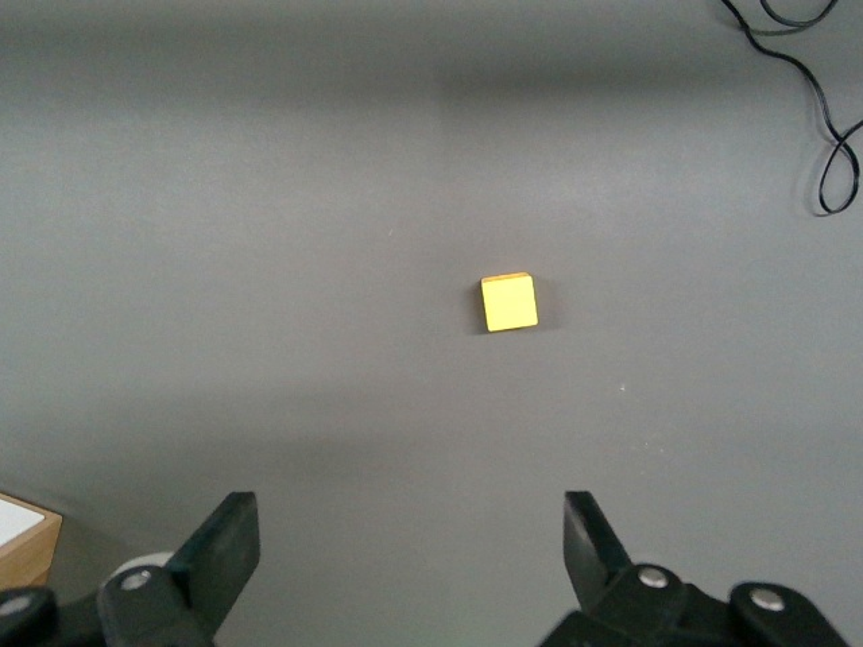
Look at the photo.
The block seen at <510, 303> has a width of 55 mm.
The depth of the cabinet seen at <26, 533> is 606 mm.
